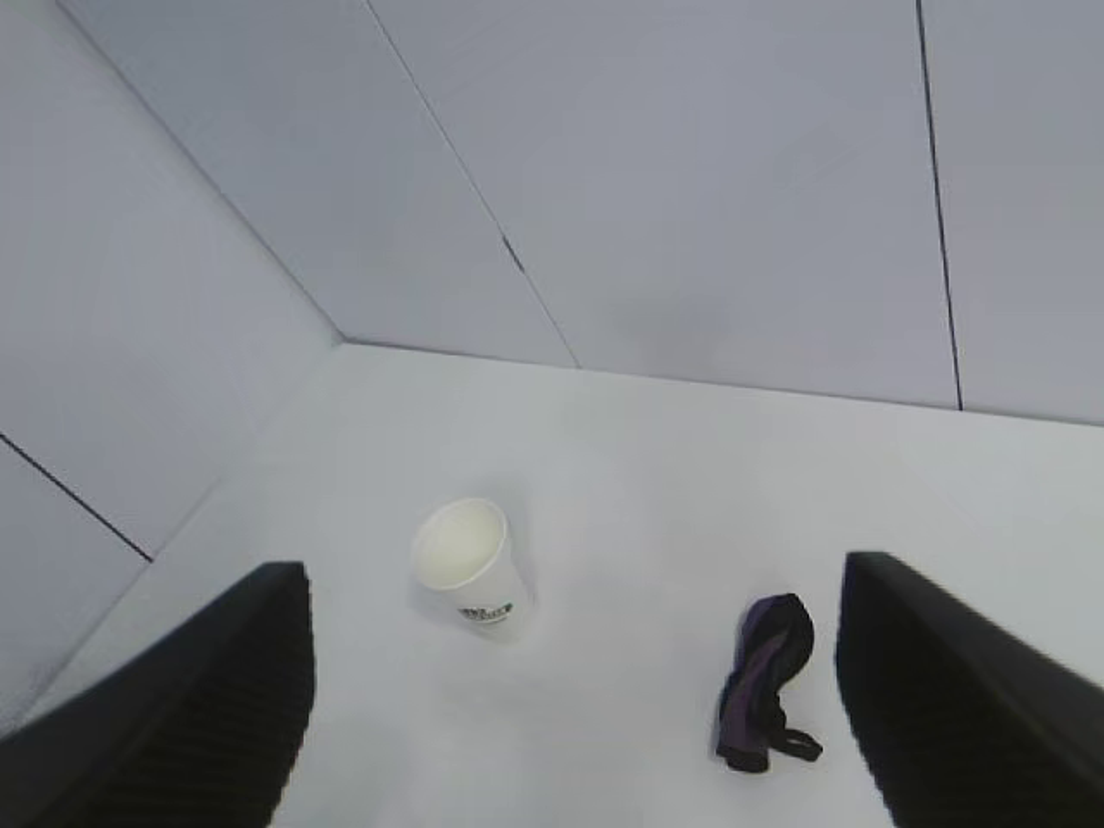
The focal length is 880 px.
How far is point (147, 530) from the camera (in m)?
0.995
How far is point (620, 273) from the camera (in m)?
0.776
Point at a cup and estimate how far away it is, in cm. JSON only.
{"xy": [461, 559], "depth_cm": 71.8}
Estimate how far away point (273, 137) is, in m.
0.844
